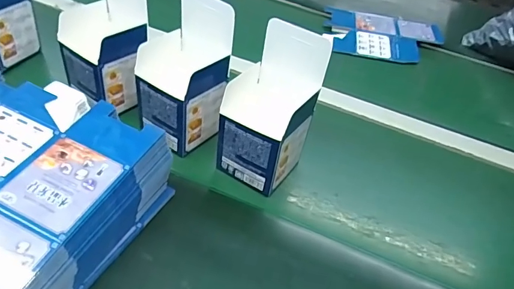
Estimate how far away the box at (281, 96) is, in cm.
49.1
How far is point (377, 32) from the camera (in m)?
0.819
